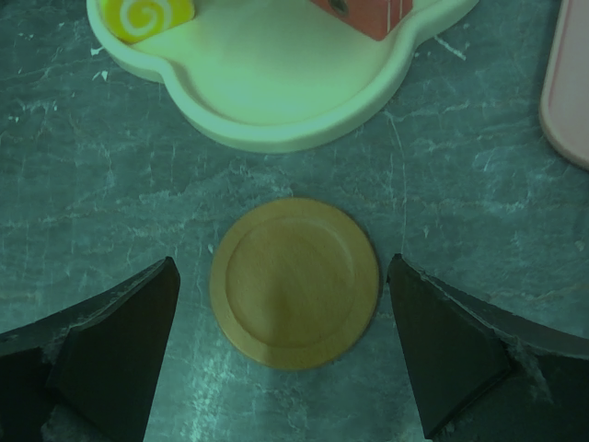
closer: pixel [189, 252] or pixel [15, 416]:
pixel [15, 416]
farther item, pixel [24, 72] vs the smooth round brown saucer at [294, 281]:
pixel [24, 72]
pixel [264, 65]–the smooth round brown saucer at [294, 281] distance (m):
0.140
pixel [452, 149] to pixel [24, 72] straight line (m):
0.310
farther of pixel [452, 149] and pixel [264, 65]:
pixel [264, 65]
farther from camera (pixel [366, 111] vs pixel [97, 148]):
pixel [97, 148]
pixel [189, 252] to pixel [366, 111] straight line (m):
0.130
